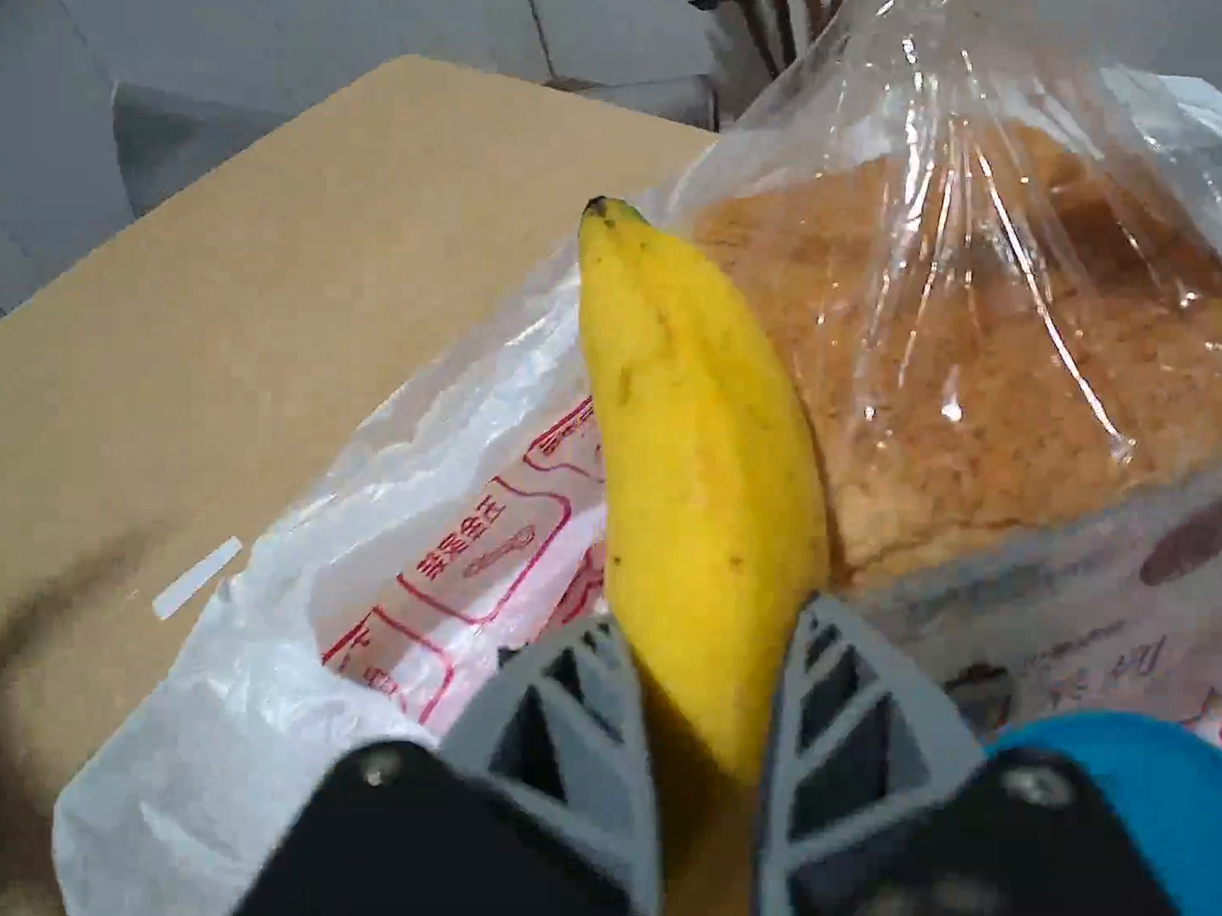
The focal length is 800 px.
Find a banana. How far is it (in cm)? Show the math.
Position in the image: (716, 524)
Edge pixels: (605, 593), (829, 572)
Span in pixels = √((829 - 605)² + (593 - 572)²) = 225 px
True span ≈ 3.3 cm
Depth = focal length · true span / span in pixels = 800 · 3.3 / 225 = 11.7 cm
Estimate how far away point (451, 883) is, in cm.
6.3
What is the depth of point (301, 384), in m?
0.391
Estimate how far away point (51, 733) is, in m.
0.277
